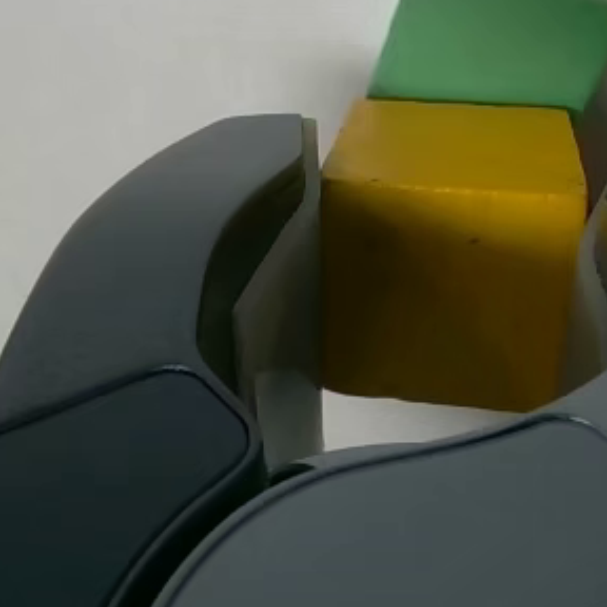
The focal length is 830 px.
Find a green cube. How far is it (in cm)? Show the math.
Location: (496, 24)
Edge pixels: (399, 2), (604, 74)
Apparent size = √((604 − 399)² + (74 − 2)²) = 217 px
True size ≈ 4.0 cm
Depth = focal length × true size / apparent size = 830 × 4.0 / 217 = 15.3 cm
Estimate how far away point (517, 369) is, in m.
0.12
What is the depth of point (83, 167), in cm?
23.6
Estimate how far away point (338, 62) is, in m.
0.20
